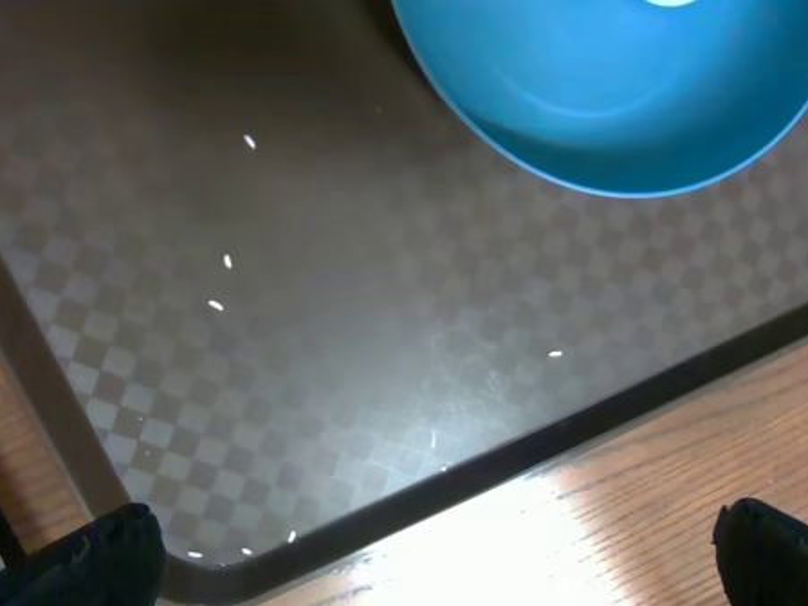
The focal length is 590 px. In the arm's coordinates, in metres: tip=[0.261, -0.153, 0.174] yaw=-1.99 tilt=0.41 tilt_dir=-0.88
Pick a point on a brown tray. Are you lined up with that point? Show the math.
Brown tray: at (325, 321)
Where the gripper would land: (360, 364)
Error right in the picture ~ -0.016 m
Error up in the picture ~ 0.019 m
Picture right, in the arm's axes = (cos(yaw), sin(yaw)) = (cos(-1.99), sin(-1.99)) = (-0.407, -0.913)
Picture up, in the arm's axes = (-sin(yaw), cos(yaw)) = (0.913, -0.407)
Move = error right * picture right + error up * picture up = -0.016 * (-0.407, -0.913) + 0.019 * (0.913, -0.407) = (0.024, 0.007) m
Target = tip + move = (0.261, -0.153) + (0.024, 0.007) = (0.285, -0.146) m
Length of the move = sqrt(0.024**2 + 0.007**2) = 0.025 m
Lined up (within 0.02 m)? 0.025 >= 0.02, so no
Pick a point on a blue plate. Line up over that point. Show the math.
Blue plate: at (633, 96)
Where the gripper would land: (360, 364)
Error right in the picture ~ 0.130 m
Error up in the picture ~ 0.127 m
Picture right, in the arm's axes = (cos(yaw), sin(yaw)) = (cos(-1.99), sin(-1.99)) = (-0.407, -0.913)
Picture up, in the arm's axes = (-sin(yaw), cos(yaw)) = (0.913, -0.407)
Move = error right * picture right + error up * picture up = 0.130 * (-0.407, -0.913) + 0.127 * (0.913, -0.407) = (0.063, -0.170) m
Target = tip + move = (0.261, -0.153) + (0.063, -0.170) = (0.324, -0.323) m
Length of the move = sqrt(0.063**2 + (-0.170)**2) = 0.181 m
Already lined up (within 0.02 m)? 0.181 >= 0.02, so no
